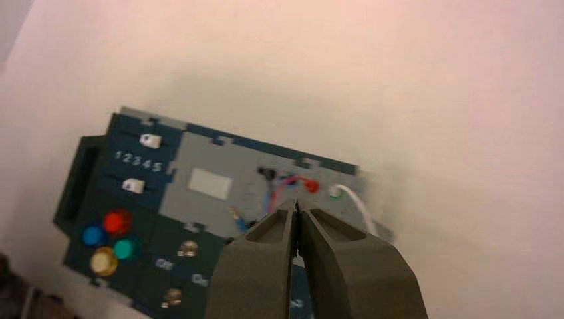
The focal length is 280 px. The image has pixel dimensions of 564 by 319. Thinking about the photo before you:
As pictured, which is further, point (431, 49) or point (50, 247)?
point (50, 247)

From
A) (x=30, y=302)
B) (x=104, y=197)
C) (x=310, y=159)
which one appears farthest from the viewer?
(x=30, y=302)

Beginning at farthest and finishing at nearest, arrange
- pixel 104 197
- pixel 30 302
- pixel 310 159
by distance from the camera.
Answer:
pixel 30 302, pixel 104 197, pixel 310 159

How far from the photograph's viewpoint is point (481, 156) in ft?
1.07

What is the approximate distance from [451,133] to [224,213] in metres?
0.28

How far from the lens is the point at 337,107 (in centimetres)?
37.6

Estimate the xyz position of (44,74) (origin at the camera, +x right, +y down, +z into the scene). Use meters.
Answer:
(-0.442, -0.162, 0.525)

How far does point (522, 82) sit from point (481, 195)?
0.462ft

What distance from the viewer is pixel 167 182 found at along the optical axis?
325 millimetres

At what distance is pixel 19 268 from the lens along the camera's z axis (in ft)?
1.53

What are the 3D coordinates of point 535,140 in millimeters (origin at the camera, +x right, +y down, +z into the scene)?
(286, -22, 315)

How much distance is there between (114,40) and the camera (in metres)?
0.49

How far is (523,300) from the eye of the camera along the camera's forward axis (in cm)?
29.6

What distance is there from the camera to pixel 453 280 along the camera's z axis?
315 mm

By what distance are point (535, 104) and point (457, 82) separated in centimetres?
8.5

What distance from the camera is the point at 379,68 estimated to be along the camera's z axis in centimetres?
37.1

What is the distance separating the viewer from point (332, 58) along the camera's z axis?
38.9cm

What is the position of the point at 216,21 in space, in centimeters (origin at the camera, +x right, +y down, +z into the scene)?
(-10.1, -22.0, 44.5)

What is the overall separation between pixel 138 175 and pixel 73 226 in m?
0.11

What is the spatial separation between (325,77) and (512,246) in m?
0.29

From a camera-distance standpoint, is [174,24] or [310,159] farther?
[174,24]

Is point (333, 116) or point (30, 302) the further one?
point (30, 302)
